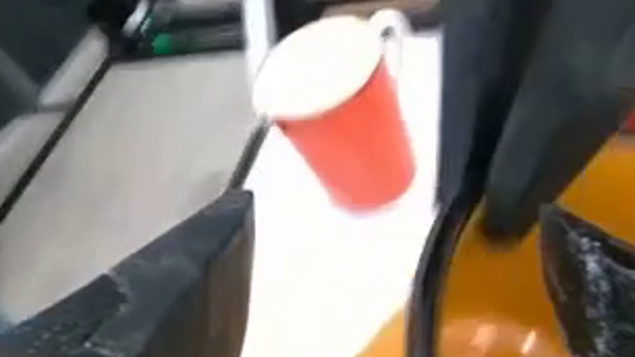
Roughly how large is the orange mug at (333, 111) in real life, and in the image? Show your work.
Real span ≈ 13.8 cm
Opposite edges: (330, 17), (336, 203)
Apparent span = √((336 - 330)² + (203 - 17)²) = 186 px
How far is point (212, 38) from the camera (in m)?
0.76
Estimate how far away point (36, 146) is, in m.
2.51
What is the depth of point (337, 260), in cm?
49.4
